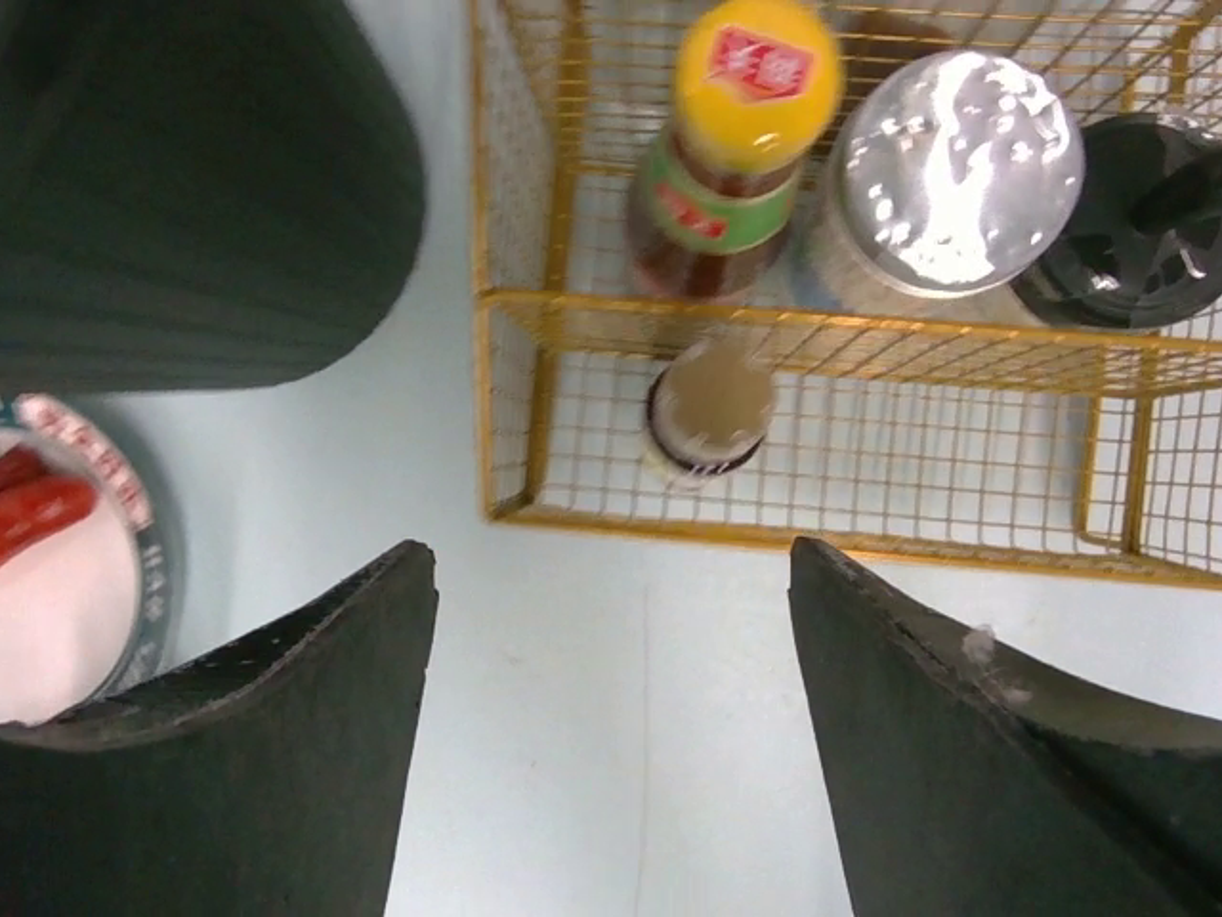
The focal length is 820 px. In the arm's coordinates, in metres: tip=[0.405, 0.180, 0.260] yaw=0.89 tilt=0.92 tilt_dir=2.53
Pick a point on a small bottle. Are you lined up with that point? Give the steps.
Small bottle: pixel (711, 396)
Spot straight below the gripper: (647, 523)
Gap right in the picture ~ 0.019 m
Gap up in the picture ~ 0.035 m
Picture right, in the arm's axes = (cos(yaw), sin(yaw)) = (cos(0.89), sin(0.89)) = (0.629, 0.777)
Picture up, in the arm's axes = (-sin(yaw), cos(yaw)) = (-0.777, 0.629)
Move = gap right * picture right + gap up * picture up = 0.019 * (0.629, 0.777) + 0.035 * (-0.777, 0.629) = (-0.015, 0.037) m
Goal = tip + move = (0.405, 0.180) + (-0.015, 0.037) = (0.390, 0.217) m
Distance to move = sqrt((-0.015)**2 + 0.037**2) = 0.040 m
Lined up (within 0.02 m)? 0.040 >= 0.02, so no
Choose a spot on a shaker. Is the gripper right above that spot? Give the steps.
Shaker: pixel (953, 180)
Spot straight below the gripper: (647, 523)
Gap right in the picture ~ 0.078 m
Gap up in the picture ~ 0.086 m
Picture right, in the arm's axes = (cos(yaw), sin(yaw)) = (cos(0.89), sin(0.89)) = (0.629, 0.777)
Picture up, in the arm's axes = (-sin(yaw), cos(yaw)) = (-0.777, 0.629)
Move = gap right * picture right + gap up * picture up = 0.078 * (0.629, 0.777) + 0.086 * (-0.777, 0.629) = (-0.018, 0.115) m
Goal = tip + move = (0.405, 0.180) + (-0.018, 0.115) = (0.387, 0.295) m
Distance to move = sqrt((-0.018)**2 + 0.115**2) = 0.116 m
Lined up (within 0.02 m)? 0.116 >= 0.02, so no
